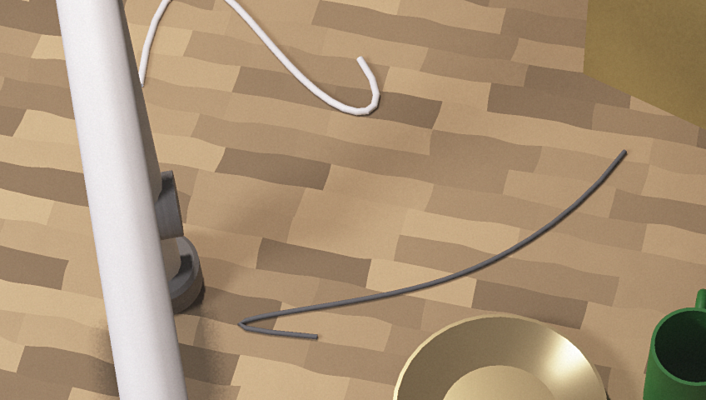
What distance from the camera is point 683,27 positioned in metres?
1.785

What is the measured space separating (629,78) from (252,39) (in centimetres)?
35.5

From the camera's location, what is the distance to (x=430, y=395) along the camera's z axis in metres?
1.755

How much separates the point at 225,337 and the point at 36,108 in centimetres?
30.4

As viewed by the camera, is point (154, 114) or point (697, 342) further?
point (154, 114)

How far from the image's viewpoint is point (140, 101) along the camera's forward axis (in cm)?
163.0

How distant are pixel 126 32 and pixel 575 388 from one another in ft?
1.591

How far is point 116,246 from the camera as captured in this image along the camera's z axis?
1365 millimetres

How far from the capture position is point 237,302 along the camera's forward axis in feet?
5.973

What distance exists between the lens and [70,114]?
6.339 feet

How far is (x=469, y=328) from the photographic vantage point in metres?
1.772

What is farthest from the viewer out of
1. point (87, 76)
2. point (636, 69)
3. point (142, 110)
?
point (636, 69)

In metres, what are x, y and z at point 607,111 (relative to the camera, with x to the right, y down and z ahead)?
(0.231, -0.081, 1.903)

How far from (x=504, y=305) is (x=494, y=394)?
3.44 inches

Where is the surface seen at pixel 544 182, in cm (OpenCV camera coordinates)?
(17.0, -1.6, 186.7)

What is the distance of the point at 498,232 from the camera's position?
1843mm

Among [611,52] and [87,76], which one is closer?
[87,76]

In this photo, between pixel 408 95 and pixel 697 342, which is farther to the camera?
pixel 408 95

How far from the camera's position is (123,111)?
1412mm

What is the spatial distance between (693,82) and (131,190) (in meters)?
0.645

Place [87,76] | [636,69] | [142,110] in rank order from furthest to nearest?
1. [636,69]
2. [142,110]
3. [87,76]

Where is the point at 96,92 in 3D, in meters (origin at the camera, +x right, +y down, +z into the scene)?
(-0.173, -0.073, 1.415)

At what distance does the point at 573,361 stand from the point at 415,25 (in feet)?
1.268
